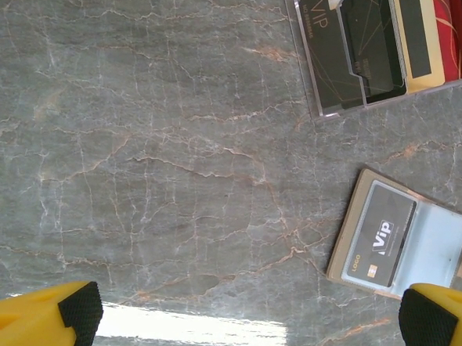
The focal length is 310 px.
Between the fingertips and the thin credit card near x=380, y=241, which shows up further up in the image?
The thin credit card near x=380, y=241 is further up in the image.
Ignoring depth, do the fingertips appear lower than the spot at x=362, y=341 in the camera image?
Nope.
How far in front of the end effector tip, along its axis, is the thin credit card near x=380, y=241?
Measured along the approach axis, the fingertips are short of the thin credit card near x=380, y=241 by 16.2 cm.
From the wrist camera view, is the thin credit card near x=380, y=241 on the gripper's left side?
nope
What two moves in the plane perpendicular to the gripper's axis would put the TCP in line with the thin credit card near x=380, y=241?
In the gripper's own frame, pointing the fingers straight at the thin credit card near x=380, y=241 calls for a shift of 11.8 cm right and 9.8 cm down.
